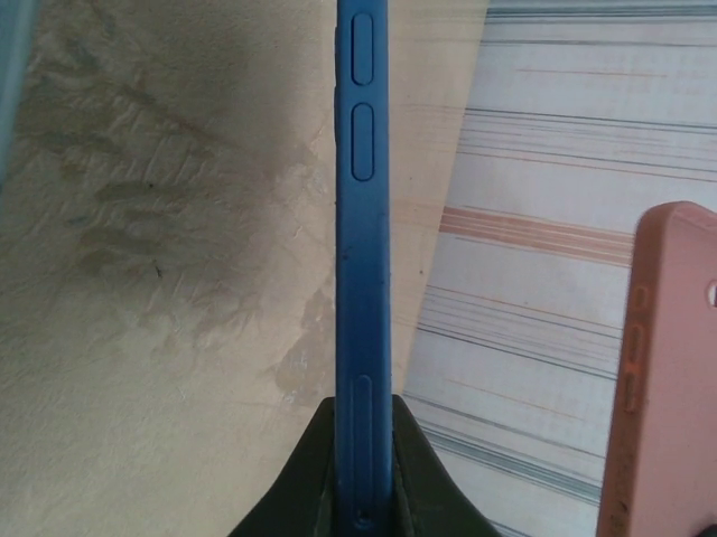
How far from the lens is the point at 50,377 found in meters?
0.089

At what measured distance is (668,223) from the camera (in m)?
0.133

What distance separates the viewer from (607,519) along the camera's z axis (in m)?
0.125

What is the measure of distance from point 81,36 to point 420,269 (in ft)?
0.993

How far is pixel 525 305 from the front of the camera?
0.431 m

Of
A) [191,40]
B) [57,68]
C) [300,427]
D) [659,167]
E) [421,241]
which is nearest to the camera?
[57,68]

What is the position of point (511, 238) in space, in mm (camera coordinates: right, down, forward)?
(158, -27, 438)

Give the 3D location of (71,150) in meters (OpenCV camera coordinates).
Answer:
(-0.054, -0.022, 0.083)

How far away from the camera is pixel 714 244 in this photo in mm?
148

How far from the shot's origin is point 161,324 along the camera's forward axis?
0.114 meters

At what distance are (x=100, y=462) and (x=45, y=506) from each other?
0.013m

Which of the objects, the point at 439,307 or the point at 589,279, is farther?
the point at 439,307

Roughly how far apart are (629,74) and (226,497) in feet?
1.554

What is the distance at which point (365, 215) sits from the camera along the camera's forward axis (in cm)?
6.7

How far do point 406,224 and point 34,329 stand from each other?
0.238 m

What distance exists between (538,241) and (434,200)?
0.460 feet

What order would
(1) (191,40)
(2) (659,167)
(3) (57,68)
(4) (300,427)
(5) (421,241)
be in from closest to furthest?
(3) (57,68) < (1) (191,40) < (4) (300,427) < (5) (421,241) < (2) (659,167)

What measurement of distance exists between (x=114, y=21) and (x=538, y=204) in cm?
41.5

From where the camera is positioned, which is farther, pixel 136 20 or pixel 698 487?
pixel 698 487

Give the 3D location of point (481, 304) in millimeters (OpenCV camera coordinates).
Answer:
(130, 40, 446)

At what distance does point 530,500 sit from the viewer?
42.2 centimetres

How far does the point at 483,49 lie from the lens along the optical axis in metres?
0.455
